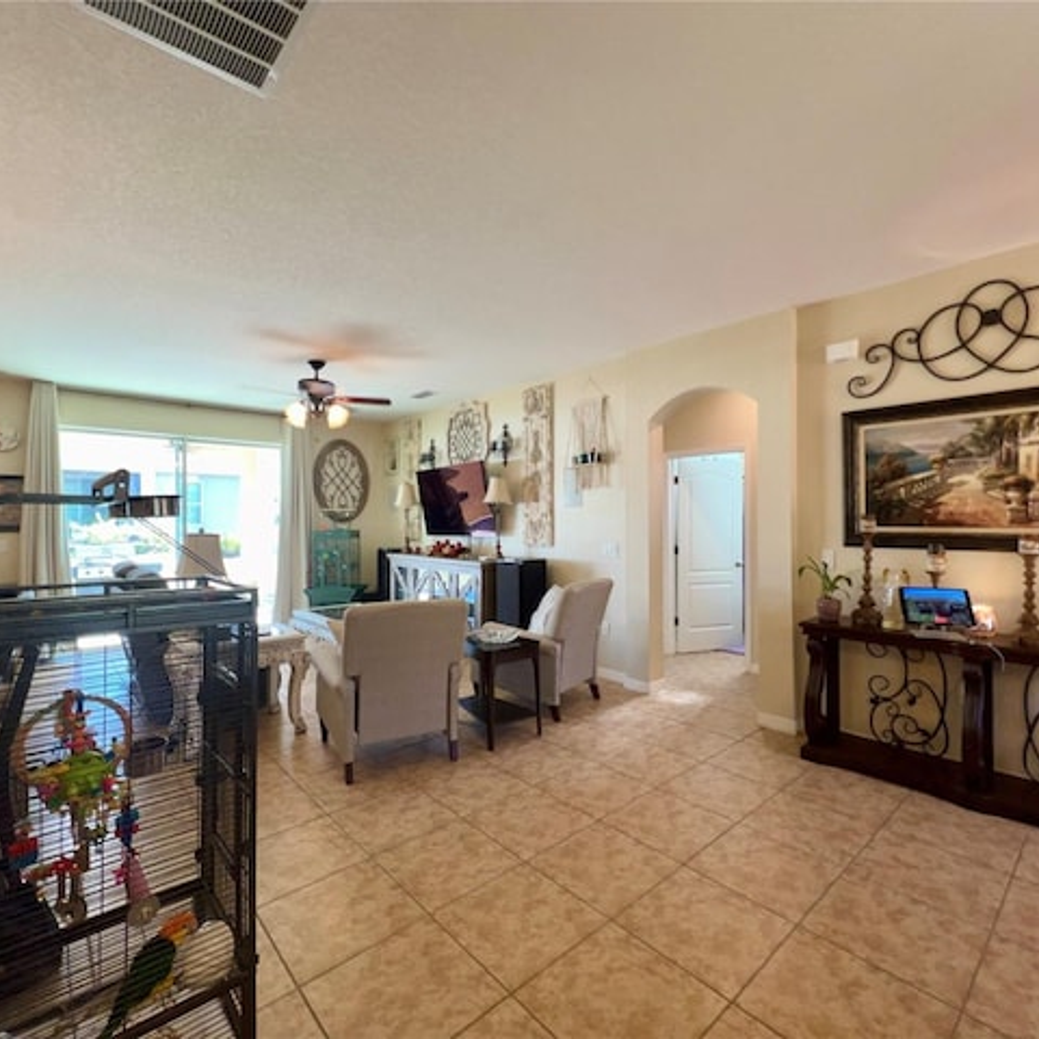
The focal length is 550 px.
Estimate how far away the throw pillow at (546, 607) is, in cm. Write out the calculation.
Opposite edges: (555, 584), (539, 637)
Real size: about 39.7 cm
Size in the image = sqrt((555 - 539)^2 + (637 - 584)^2) = 55 px
Distance from the camera = focal length * real size / size in the image = 550 * 39.7 / 55 = 397.0 cm
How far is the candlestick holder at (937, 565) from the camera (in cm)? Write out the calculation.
Opposite edges: (937, 543), (935, 587)
Real size: about 23.5 cm
Size in the image = sqrt((937 - 935)^2 + (587 - 543)^2) = 44 px
Distance from the camera = focal length * real size / size in the image = 550 * 23.5 / 44 = 293.8 cm
